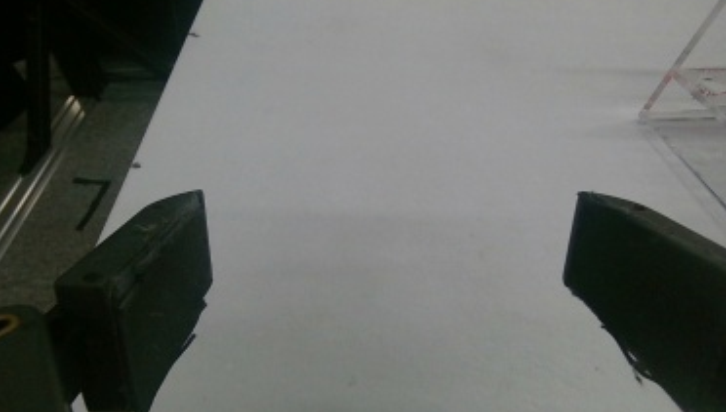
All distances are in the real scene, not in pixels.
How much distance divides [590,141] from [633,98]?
0.193ft

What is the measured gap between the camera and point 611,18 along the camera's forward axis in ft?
1.077

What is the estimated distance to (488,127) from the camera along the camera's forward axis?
0.230 m

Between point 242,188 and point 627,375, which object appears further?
point 242,188

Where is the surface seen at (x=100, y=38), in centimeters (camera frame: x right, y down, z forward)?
(-78.9, -50.5, 122.8)

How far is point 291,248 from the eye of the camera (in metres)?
0.169

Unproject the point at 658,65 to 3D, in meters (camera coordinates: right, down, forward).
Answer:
(0.195, -0.093, 0.287)

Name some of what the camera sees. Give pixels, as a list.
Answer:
- clear rack [709, 88]

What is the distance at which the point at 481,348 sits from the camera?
149mm

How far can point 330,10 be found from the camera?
306 millimetres

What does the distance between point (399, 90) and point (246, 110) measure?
0.287ft

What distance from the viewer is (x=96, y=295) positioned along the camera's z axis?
0.059 m

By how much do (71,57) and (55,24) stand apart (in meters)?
0.100

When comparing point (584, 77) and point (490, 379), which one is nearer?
point (490, 379)

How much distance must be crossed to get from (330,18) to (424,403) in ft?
0.848

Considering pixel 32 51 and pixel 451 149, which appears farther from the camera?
pixel 32 51

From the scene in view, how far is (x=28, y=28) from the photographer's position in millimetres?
1001

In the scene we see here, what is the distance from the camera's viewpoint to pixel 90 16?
109.9cm
